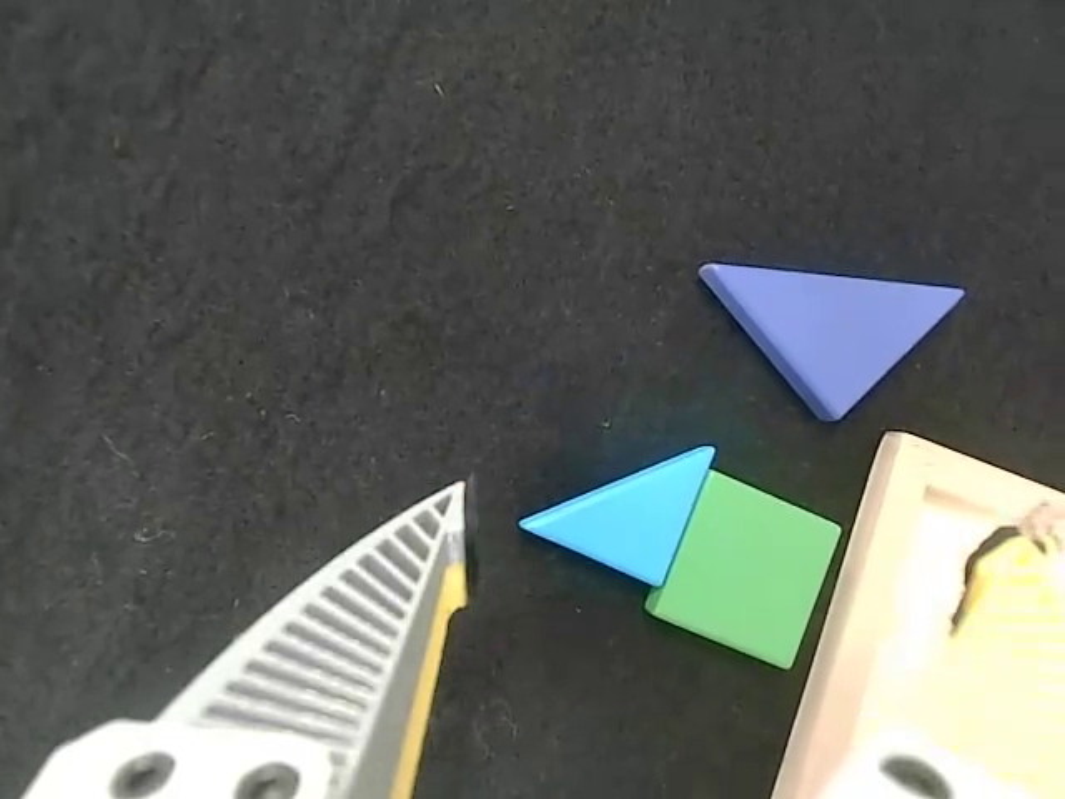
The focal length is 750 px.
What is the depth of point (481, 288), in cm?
17.0
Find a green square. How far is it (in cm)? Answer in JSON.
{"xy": [747, 571], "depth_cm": 16.7}
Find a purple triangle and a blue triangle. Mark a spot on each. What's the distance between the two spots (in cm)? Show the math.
Purple triangle: at (832, 333), depth ≈ 17.5 cm
Blue triangle: at (624, 521), depth ≈ 16.4 cm
Difference in the image plane ≈ 6.4 cm
Depth difference = 17.5 − 16.4 = 1.1 cm
Total distance = √(difference in the image plane² + depth difference²) = √(6.4² + 1.1²) = 6.5 cm
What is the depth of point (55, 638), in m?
0.154
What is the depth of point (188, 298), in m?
0.161
